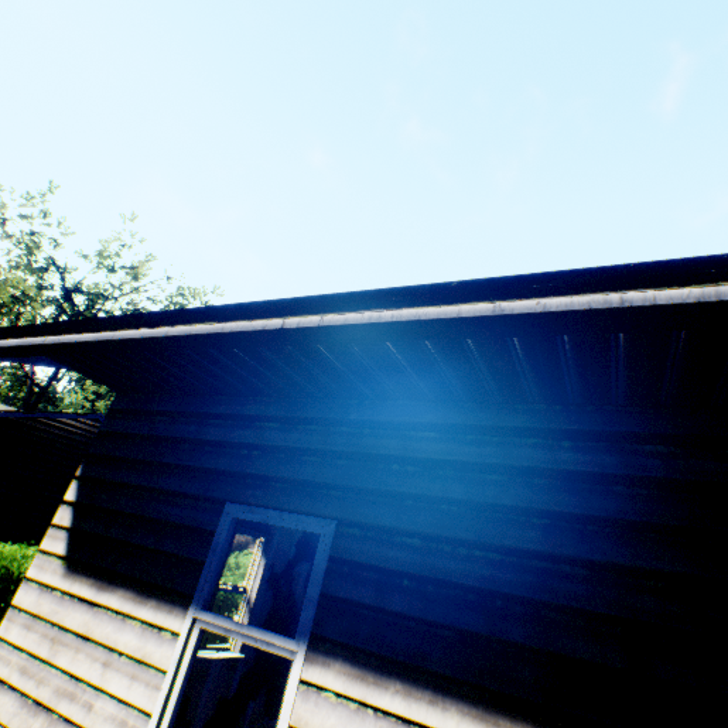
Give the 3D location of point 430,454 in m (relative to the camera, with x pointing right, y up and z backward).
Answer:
(0.46, -0.62, -3.09)

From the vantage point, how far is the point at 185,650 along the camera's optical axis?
325 cm

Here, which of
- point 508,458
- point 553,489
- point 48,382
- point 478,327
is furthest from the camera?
point 48,382

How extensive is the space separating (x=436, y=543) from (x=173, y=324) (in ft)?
7.10

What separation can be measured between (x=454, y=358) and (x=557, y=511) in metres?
1.06

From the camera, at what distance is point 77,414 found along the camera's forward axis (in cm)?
1716

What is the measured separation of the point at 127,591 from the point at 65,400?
72.9m

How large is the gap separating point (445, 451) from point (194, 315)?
72.6 inches

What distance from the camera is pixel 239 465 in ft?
12.5

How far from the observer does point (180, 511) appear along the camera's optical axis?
12.6ft

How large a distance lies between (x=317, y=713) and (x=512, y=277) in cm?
265

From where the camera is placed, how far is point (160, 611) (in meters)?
3.46

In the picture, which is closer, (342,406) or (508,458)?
(508,458)

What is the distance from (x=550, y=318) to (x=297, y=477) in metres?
2.32

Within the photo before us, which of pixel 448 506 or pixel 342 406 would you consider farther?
pixel 342 406

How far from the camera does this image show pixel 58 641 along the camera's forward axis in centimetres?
376

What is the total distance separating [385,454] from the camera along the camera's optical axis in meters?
3.25

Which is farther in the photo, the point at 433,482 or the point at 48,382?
the point at 48,382

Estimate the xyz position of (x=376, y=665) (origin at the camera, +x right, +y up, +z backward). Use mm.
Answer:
(78, -1734, -2627)

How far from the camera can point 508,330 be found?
2.02 m

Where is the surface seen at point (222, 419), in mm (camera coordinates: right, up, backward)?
(-1271, -500, -4152)

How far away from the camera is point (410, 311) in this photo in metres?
2.16

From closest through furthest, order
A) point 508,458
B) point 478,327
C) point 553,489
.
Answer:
point 478,327 < point 553,489 < point 508,458
